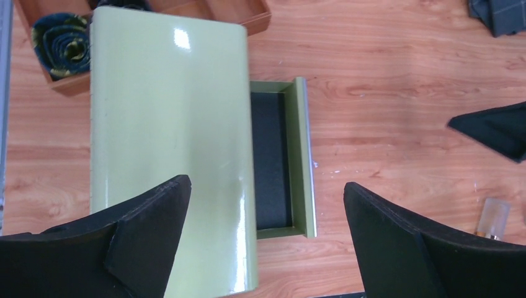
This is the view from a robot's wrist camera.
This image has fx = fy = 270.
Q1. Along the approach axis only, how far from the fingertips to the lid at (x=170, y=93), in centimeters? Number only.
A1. 12.3

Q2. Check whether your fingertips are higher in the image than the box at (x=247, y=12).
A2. no

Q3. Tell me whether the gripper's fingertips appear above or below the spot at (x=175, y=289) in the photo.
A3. above

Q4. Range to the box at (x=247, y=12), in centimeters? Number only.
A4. 46.9

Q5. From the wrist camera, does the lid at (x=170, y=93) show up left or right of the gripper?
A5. left

